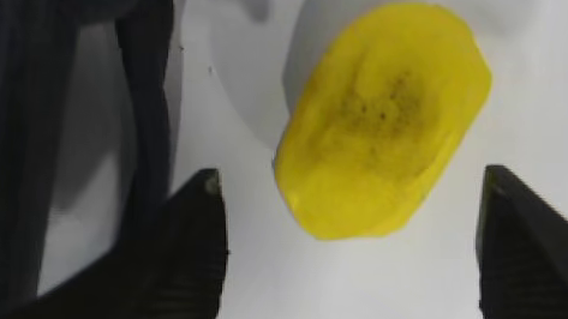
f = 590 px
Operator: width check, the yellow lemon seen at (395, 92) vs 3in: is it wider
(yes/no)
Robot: No
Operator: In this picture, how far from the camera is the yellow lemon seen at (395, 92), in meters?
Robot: 0.139m or so.
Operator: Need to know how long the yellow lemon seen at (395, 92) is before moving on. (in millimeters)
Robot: Around 67mm long.
